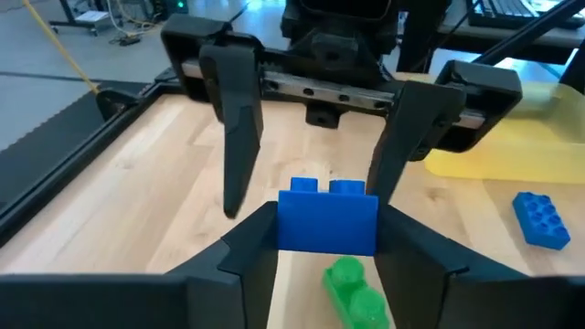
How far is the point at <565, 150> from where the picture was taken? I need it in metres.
0.349 metres
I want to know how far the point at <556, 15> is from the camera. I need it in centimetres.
41.5 centimetres
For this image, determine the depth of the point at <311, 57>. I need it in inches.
6.3 inches
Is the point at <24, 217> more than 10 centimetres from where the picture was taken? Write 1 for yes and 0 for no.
1
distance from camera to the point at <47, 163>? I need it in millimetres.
1685 millimetres
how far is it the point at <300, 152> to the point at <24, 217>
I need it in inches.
13.2 inches
